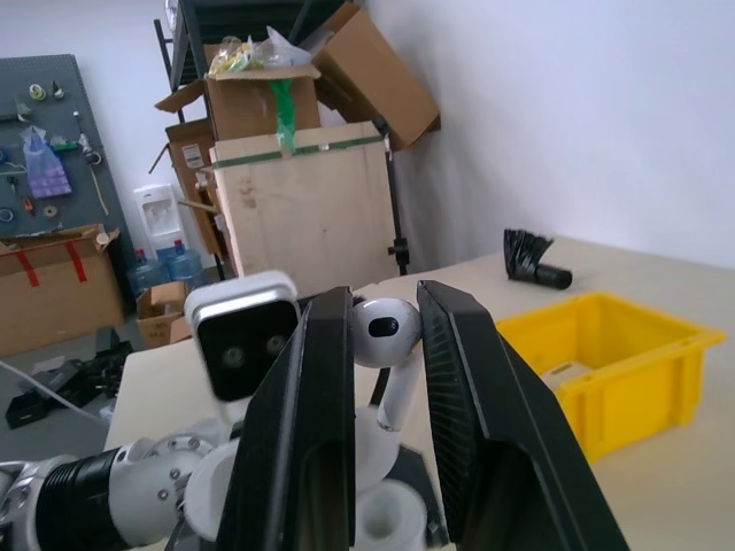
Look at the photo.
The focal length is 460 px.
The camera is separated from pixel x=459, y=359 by 0.069 metres.
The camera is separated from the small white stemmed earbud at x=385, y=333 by 0.098 metres.
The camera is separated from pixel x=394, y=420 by 0.130 metres.
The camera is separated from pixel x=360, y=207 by 1.119 metres.
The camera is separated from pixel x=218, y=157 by 0.972 metres.
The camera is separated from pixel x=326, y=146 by 1.050 metres.
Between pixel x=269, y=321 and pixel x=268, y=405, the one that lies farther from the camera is pixel x=269, y=321.
